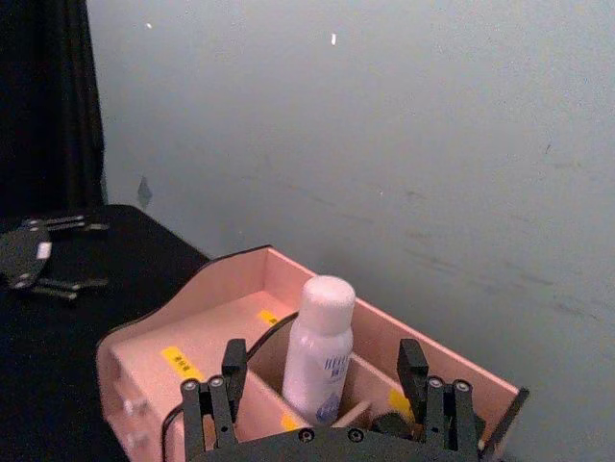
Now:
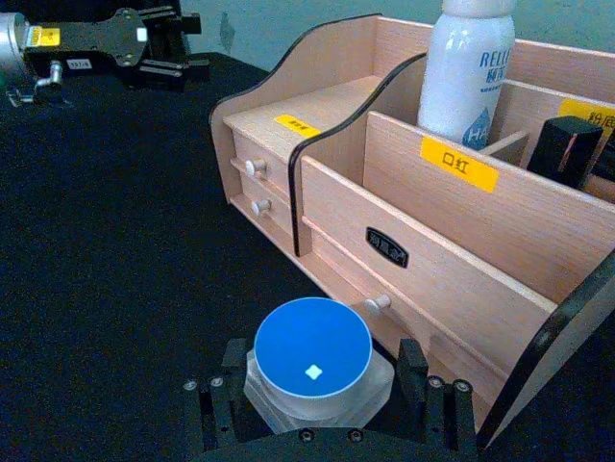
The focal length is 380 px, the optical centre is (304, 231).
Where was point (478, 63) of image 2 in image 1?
[323, 366]
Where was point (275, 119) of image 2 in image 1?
[161, 353]
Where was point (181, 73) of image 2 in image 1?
[76, 295]
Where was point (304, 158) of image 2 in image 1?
[177, 424]
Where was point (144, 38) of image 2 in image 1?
[46, 254]
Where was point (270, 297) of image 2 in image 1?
out of view
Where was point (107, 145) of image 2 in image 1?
out of view
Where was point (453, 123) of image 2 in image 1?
[307, 402]
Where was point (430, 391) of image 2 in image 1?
on the gripper
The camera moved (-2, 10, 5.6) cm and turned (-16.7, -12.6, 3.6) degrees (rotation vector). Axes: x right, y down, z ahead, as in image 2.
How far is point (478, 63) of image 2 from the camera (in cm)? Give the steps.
Same point in image 1: (323, 366)
Lens distortion: small
Corrected for the turn = (323, 366) rotated by (16.7, 12.6, -3.6) degrees = (411, 248)
Parallax in y = 248 − 63 = 185 px
Pixels from centre = 248 − 231 = 17 px
Depth = (focal length × move down − pixels from centre × move ahead) ÷ parallax = (380 × 10 − 17 × 5.6) ÷ 185 = (3800 − 95.2) ÷ 185 = 3704.8 ÷ 185 = 20.0 cm
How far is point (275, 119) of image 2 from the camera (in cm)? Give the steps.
Same point in image 1: (161, 353)
Lens distortion: small
Corrected for the turn = (161, 353) rotated by (16.7, 12.6, -3.6) degrees = (259, 240)
Parallax in y = 240 − 119 = 121 px
Pixels from centre = 240 − 231 = 9 px
Depth = (focal length × move down − pixels from centre × move ahead) ÷ parallax = (380 × 10 − 9 × 5.6) ÷ 121 = (3800 − 50.4) ÷ 121 = 3749.6 ÷ 121 = 31.0 cm
